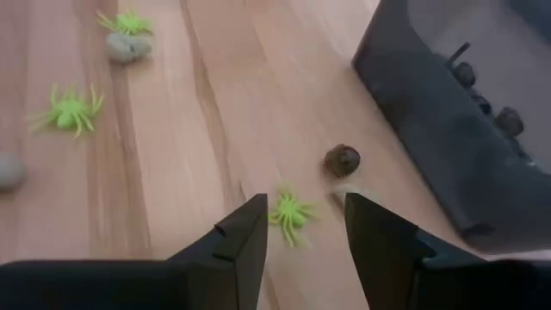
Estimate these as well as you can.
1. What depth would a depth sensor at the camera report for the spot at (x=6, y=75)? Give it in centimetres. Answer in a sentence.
The z-distance from the camera to the spot at (x=6, y=75) is 14.2 cm.
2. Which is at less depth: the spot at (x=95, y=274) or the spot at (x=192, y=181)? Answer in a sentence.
Between the spot at (x=95, y=274) and the spot at (x=192, y=181), the one closer to the camera is the spot at (x=95, y=274).
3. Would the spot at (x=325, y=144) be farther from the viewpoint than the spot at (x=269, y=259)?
yes
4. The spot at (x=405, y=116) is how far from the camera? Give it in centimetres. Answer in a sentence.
As far as I can tell, the spot at (x=405, y=116) is 19.1 cm from the camera.
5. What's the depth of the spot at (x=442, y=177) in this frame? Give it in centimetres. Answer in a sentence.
The spot at (x=442, y=177) sits 17.4 cm from the camera.
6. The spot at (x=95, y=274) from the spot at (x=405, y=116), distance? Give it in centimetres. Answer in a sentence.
The vector from the spot at (x=95, y=274) to the spot at (x=405, y=116) has a length of 19.5 cm.
